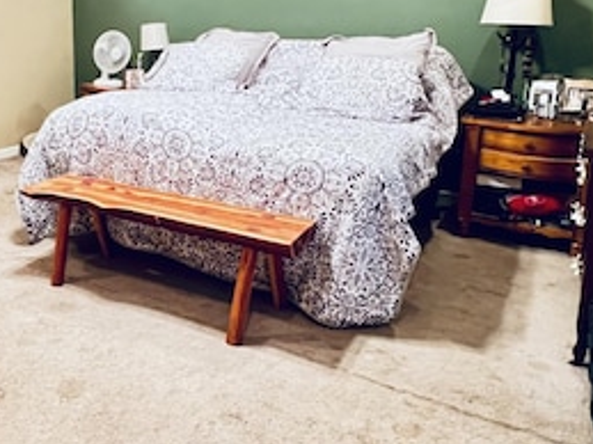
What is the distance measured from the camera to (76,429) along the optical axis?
1794mm

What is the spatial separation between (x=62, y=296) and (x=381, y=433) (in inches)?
53.6

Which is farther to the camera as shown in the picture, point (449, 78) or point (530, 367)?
point (449, 78)

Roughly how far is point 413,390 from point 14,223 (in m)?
2.30

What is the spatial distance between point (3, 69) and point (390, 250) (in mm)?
3524

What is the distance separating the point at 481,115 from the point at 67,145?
2.20 metres

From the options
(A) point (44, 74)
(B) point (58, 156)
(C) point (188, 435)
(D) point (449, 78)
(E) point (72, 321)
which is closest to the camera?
(C) point (188, 435)

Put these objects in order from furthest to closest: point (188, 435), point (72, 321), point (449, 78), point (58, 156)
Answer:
point (449, 78) > point (58, 156) > point (72, 321) > point (188, 435)

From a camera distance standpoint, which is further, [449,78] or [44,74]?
[44,74]

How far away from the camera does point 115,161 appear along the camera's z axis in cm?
272

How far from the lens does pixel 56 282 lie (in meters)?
2.60

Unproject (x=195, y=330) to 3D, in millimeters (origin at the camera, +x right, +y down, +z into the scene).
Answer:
(-401, 394, 2384)

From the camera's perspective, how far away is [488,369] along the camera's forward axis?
2339mm

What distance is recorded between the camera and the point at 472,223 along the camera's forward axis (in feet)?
12.0

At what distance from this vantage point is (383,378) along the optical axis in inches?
87.1

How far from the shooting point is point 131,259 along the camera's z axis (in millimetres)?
2958

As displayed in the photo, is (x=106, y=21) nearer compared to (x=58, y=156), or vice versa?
(x=58, y=156)

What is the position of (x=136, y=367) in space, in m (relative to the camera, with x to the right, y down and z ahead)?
(-0.56, 0.48, 2.11)

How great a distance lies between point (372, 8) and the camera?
3.99 meters

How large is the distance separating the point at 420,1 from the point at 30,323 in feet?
9.71

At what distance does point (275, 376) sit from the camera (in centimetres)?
215

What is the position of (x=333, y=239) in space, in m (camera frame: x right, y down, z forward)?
(0.11, 0.05, 2.37)

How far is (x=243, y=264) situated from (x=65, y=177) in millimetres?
1042
